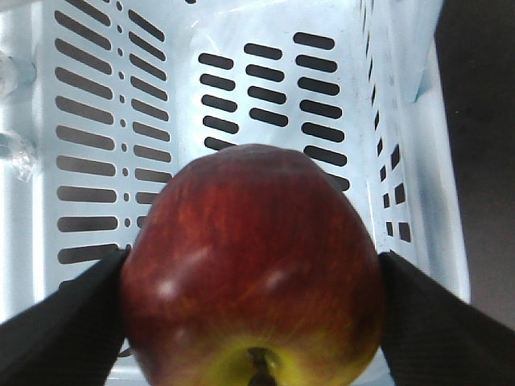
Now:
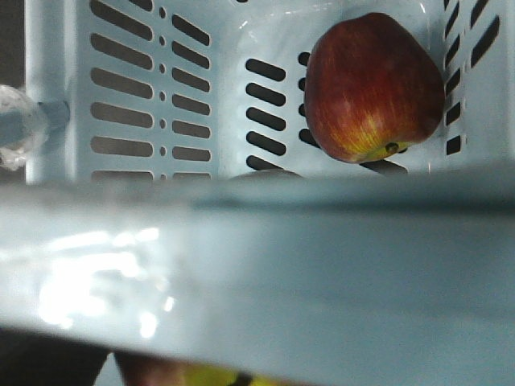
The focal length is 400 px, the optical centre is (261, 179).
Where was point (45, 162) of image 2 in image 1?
[15, 111]
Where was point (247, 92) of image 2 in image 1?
[201, 82]
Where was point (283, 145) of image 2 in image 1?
[236, 125]
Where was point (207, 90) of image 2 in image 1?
[164, 79]
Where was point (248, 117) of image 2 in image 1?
[203, 103]
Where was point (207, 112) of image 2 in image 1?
[164, 99]
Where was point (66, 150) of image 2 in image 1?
[33, 103]
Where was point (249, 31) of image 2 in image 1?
[199, 29]
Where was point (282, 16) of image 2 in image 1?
[227, 14]
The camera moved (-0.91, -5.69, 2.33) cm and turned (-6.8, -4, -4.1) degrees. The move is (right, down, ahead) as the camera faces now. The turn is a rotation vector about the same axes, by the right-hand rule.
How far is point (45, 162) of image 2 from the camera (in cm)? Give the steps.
In image 1: (15, 111)
Lens distortion: small
Without the rotation = (15, 111) rotated by (6.8, 4, 4.1) degrees = (52, 48)
Parallax in y = 48 - 162 = -114 px
Pixels from centre = 48 - 179 = -131 px
Depth = (focal length * move down - pixels from centre * move ahead) / parallax = (400 * (-5.69) - (-131) * 2.33) / (-114) = (-2276 - (-305.23)) / (-114) = -1970.77 / (-114) = 17.3 cm
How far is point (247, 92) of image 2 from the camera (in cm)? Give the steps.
In image 1: (201, 82)
Lens distortion: small
Without the rotation = (201, 82) rotated by (6.8, 4, 4.1) degrees = (237, 28)
Parallax in y = 28 - 92 = -64 px
Pixels from centre = 28 - 179 = -151 px
Depth = (focal length * move down - pixels from centre * move ahead) / parallax = (400 * (-5.69) - (-151) * 2.33) / (-64) = (-2276 - (-351.83)) / (-64) = -1924.17 / (-64) = 30.1 cm
